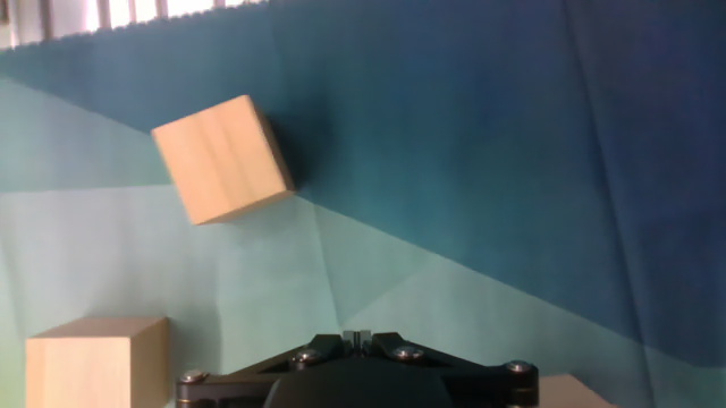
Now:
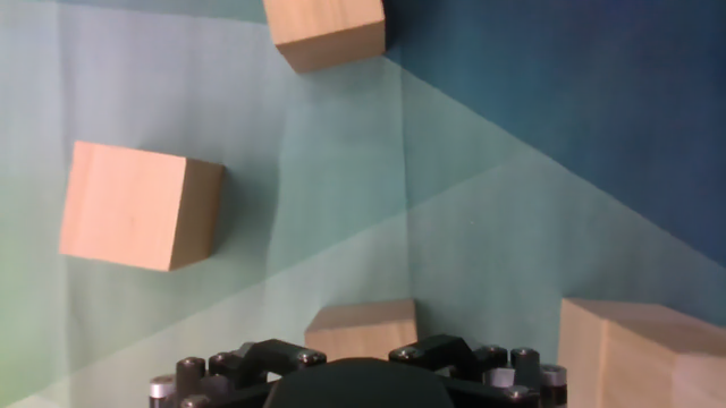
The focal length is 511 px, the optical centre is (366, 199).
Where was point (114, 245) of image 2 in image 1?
out of view
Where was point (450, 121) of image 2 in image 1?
[364, 242]
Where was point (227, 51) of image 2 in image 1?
[154, 213]
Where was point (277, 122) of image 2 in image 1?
[210, 269]
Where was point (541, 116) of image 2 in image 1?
[441, 225]
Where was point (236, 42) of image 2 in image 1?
[161, 203]
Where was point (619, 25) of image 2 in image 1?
[493, 137]
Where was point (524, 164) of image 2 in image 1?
[434, 269]
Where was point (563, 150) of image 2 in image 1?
[464, 251]
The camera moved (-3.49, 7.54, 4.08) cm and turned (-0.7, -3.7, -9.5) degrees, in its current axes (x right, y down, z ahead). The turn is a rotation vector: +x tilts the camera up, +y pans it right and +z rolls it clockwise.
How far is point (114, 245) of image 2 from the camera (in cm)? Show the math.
In image 1: out of view, so can't triangulate
Depth by eye: about 26.4 cm
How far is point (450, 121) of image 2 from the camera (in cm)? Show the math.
In image 1: (364, 242)
Lens distortion: small
Without the rotation = (364, 242) rotated by (0.7, 3.7, 9.5) degrees = (390, 238)
Disparity in y = 238 - 121 = 117 px
Pixels from centre = 238 - 199 = 39 px
Depth = (focal length * move down - pixels from centre * move ahead) / disparity = (511 * 7.54 - 39 * 4.08) / 117 = (3852.94 - 159.12) / 117 = 3693.82 / 117 = 31.6 cm
